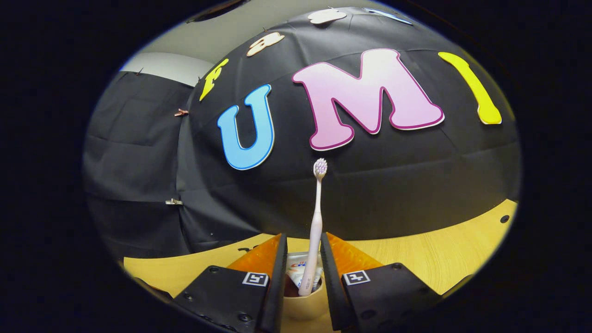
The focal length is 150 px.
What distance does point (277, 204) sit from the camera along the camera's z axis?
515mm

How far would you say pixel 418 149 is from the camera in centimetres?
25.8

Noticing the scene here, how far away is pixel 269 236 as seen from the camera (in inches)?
22.26

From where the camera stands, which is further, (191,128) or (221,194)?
(191,128)

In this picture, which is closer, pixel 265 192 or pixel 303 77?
pixel 303 77

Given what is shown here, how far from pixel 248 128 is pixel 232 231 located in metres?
0.554

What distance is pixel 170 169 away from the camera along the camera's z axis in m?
0.765

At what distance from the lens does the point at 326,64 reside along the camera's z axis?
33.1 cm

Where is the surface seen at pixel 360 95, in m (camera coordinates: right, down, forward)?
(0.160, -0.213, 0.307)

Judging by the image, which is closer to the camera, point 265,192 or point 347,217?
point 347,217

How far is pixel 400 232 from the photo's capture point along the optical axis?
1.000 ft

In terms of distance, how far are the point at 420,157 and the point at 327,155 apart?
242mm

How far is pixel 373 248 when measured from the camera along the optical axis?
0.306m

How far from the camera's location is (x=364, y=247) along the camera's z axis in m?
0.328

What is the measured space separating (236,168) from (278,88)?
380 mm

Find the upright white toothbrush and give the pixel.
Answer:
(316, 217)

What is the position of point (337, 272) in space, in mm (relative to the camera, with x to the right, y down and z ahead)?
(24, 68, 66)

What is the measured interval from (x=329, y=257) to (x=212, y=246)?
922 mm
